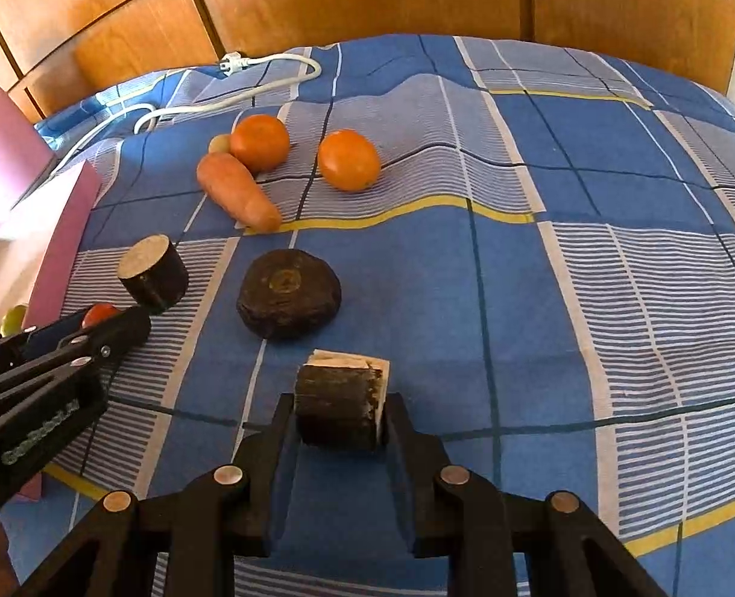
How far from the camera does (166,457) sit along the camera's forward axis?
0.123m

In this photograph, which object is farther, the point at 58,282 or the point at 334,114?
the point at 334,114

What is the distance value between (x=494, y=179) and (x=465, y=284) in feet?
0.256

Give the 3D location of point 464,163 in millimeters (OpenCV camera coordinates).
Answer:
(57, -78, 200)

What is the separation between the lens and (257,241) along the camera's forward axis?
0.193 metres

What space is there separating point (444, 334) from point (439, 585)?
0.091m

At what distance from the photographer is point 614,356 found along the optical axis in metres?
0.122

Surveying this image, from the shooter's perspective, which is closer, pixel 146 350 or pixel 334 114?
pixel 146 350

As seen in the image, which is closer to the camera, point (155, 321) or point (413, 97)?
point (155, 321)

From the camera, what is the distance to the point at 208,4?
1.059 feet

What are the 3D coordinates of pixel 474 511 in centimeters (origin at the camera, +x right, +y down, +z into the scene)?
(2.3, 4.3, 6.5)

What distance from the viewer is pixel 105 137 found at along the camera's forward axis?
334 millimetres

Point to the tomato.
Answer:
[99,312]

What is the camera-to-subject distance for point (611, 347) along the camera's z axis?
12.5cm

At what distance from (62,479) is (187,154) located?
25.2cm

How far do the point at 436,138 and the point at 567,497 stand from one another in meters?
0.210

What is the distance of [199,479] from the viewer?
0.231 ft

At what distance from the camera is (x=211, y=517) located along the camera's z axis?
6.0cm
